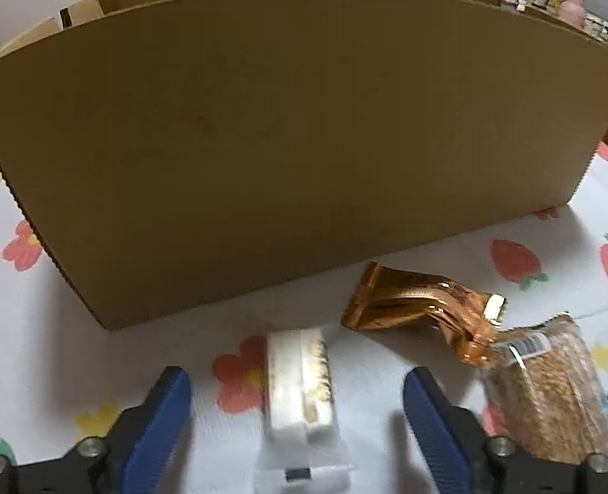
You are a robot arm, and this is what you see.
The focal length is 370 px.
Determine the additional camera distance of point <225, 332> over point <197, 488>. Use centimetres. Roughly is fine. Leave out the unit.
4
depth of point <517, 183>
Use centimetres. Roughly is fine. Leave out the unit.
17
From the camera's viewpoint, is point <279, 10> closer in than point <306, 483>? True or false?
true
Would you say point <280, 19> sits under 17cm away from the camera? True or false?
true
How far away does point <216, 60> sit from the point where this was shot, in centimetres? Roughly is fine. Leave out the unit.
8
